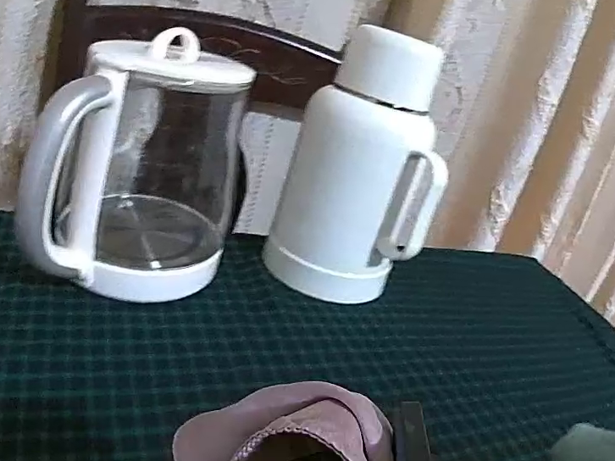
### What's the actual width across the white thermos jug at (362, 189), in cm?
That'd be about 13.4 centimetres.

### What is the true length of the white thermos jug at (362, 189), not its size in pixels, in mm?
Roughly 244 millimetres at its longest.

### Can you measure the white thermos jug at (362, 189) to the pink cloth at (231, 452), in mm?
The distance is about 345 millimetres.

